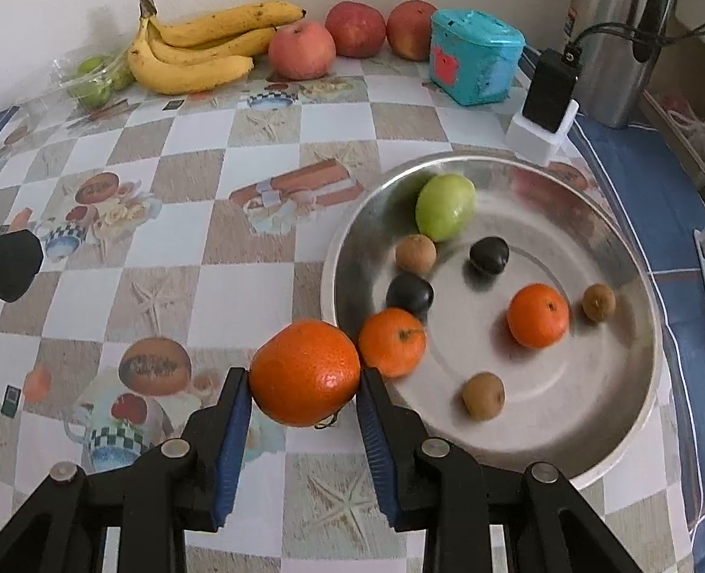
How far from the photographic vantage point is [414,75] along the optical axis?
0.37 meters

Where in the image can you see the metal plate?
[625,412]

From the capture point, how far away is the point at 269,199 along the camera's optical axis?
0.27 m

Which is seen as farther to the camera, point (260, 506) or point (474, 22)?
point (474, 22)

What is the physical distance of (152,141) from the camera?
1.019 ft

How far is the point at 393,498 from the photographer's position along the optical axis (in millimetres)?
70

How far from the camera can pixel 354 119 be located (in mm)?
320

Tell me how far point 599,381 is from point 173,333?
284mm

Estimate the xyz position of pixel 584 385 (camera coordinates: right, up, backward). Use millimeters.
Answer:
(154, -64, -206)

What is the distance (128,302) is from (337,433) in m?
0.17

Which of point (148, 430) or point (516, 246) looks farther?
point (516, 246)

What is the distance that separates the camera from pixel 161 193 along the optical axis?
0.918ft

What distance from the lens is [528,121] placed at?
292 millimetres

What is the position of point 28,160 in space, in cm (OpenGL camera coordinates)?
(-38.7, 15.7, -30.9)

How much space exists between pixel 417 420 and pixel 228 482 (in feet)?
0.16

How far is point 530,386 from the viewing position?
20.7 cm

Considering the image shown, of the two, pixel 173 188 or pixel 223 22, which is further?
pixel 223 22

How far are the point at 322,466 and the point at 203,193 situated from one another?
22.3cm
